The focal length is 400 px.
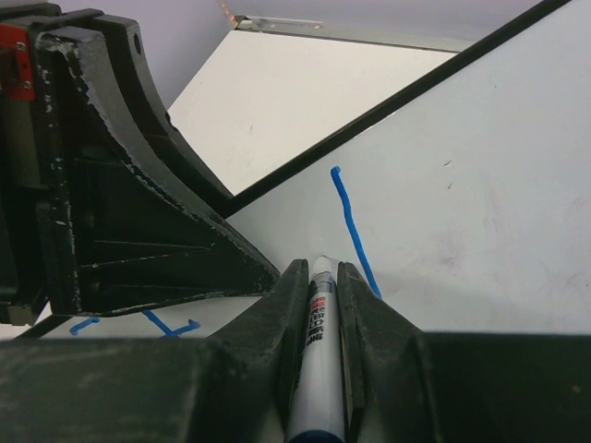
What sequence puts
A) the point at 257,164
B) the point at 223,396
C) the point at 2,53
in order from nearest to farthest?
the point at 223,396
the point at 2,53
the point at 257,164

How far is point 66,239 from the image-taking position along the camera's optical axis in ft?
0.461

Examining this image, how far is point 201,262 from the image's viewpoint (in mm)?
168

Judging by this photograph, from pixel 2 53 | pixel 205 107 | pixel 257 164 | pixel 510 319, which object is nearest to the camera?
pixel 2 53

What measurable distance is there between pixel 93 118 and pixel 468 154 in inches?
5.64

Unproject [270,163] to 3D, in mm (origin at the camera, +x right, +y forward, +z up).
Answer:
(-32, 540, 77)

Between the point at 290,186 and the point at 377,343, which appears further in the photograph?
the point at 290,186

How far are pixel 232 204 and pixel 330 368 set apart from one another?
10.9 cm

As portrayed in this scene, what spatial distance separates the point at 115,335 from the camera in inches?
7.56

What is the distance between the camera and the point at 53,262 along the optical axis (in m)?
0.144

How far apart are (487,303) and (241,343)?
156 mm

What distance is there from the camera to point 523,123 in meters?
0.165

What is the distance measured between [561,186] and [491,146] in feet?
0.132

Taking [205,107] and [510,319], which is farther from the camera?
[205,107]

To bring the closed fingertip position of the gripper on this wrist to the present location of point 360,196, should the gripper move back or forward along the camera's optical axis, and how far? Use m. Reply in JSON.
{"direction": "forward", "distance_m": 0.027}

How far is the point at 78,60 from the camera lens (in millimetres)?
112

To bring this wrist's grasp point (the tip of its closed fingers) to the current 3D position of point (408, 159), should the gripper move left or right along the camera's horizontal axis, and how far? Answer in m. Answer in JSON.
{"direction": "right", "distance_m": 0.039}

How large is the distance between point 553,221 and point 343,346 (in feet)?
0.469

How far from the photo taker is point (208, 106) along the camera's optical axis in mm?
652

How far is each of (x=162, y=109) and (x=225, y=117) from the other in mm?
467

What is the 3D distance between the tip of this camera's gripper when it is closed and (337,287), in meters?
0.028

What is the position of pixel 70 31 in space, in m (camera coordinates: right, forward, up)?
(-0.064, 0.119, 0.054)

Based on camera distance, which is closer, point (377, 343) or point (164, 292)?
point (377, 343)

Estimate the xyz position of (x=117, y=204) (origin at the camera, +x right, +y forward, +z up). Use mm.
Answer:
(-62, 146, 6)

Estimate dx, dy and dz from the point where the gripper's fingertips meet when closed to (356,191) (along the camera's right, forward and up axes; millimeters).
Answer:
(17, 27, 31)

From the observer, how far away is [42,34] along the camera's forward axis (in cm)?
11.1

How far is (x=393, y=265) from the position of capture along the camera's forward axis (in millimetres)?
185
